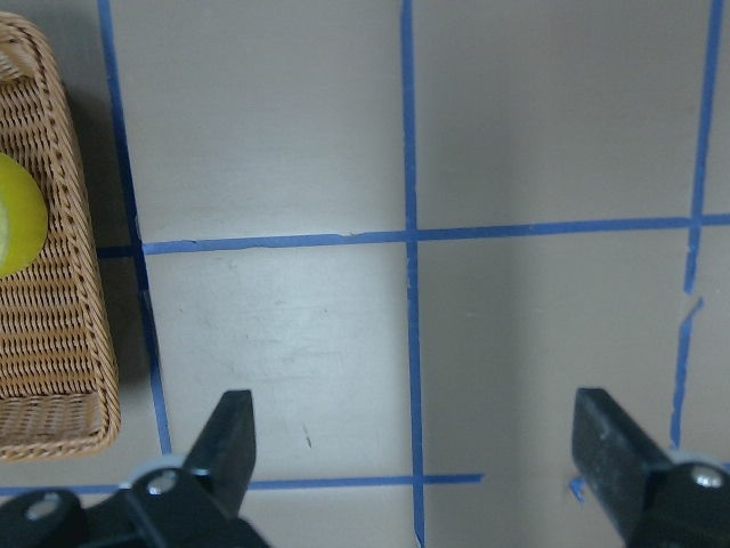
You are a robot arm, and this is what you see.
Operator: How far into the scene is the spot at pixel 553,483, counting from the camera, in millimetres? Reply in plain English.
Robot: Looking through the camera, the spot at pixel 553,483 is about 506 millimetres away.
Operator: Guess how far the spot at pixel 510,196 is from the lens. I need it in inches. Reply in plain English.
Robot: The depth of the spot at pixel 510,196 is 17.5 inches.
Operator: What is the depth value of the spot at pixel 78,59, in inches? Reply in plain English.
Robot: From where the picture was taken, the spot at pixel 78,59 is about 16.7 inches away.
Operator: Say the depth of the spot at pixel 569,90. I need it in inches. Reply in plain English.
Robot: From the lens, the spot at pixel 569,90 is about 16.7 inches away.
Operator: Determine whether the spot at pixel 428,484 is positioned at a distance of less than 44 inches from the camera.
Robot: Yes
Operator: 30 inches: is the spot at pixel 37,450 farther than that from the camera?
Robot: No
